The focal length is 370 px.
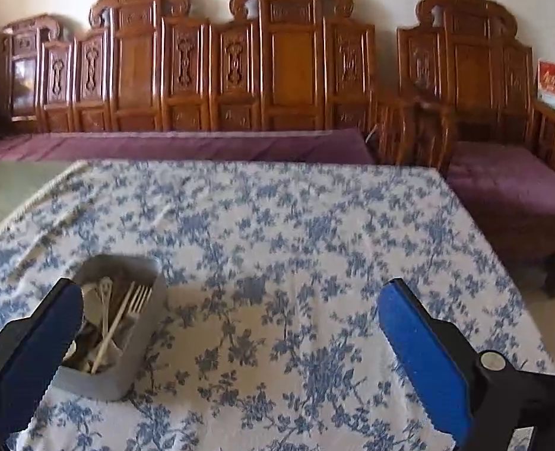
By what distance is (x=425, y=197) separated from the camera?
0.76 metres

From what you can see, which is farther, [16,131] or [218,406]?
[16,131]

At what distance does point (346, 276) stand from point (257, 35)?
120.5cm

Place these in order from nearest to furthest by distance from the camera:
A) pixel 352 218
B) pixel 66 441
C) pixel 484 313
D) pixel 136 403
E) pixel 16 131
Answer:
pixel 66 441 → pixel 136 403 → pixel 484 313 → pixel 352 218 → pixel 16 131

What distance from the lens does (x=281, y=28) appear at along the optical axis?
4.446 ft

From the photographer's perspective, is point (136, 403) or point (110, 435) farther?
point (136, 403)

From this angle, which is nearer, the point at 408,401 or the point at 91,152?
the point at 408,401

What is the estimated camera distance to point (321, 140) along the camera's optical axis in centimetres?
136.9

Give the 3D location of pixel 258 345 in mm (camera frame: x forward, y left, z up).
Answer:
(434, 20, -148)

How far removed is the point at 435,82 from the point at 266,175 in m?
1.00

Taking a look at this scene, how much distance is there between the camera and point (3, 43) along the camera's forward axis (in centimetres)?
141.8

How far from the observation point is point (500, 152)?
49.87 inches

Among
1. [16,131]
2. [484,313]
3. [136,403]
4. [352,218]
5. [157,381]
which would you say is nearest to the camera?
[136,403]

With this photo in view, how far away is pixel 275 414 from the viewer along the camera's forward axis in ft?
1.15

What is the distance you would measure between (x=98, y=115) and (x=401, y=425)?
1.71 metres

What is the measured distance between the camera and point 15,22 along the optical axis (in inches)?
54.00

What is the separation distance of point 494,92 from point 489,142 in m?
0.22

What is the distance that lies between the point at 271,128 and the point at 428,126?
2.235 ft

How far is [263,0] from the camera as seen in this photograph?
1309 millimetres

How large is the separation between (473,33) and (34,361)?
68.50 inches

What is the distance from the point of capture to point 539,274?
39.26 inches

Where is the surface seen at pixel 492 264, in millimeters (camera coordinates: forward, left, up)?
(555, -375, -78)

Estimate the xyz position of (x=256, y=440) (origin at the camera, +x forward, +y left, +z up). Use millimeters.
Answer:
(323, 14, -217)
